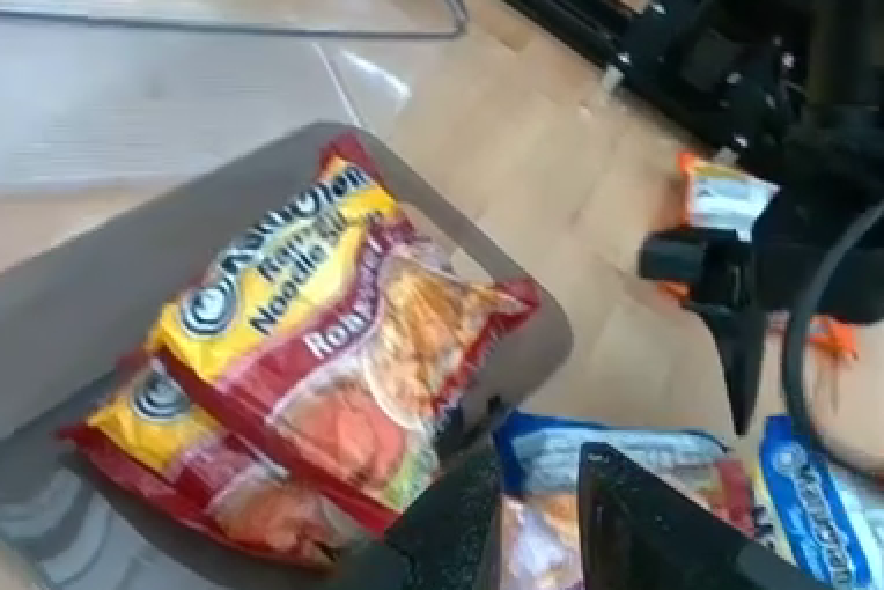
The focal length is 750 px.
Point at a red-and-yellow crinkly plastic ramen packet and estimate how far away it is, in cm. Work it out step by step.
Position in the image: (151, 440)
Edge pixels: (107, 401), (317, 568)
Size in pixels = √((317 − 107)² + (568 − 401)²) = 268 px
True size ≈ 9.6 cm
Distance from the camera = focal length × true size ÷ size in pixels = 750 × 9.6 ÷ 268 = 26.9 cm
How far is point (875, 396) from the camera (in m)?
0.50
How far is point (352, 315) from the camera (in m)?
0.27
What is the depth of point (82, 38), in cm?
26.5
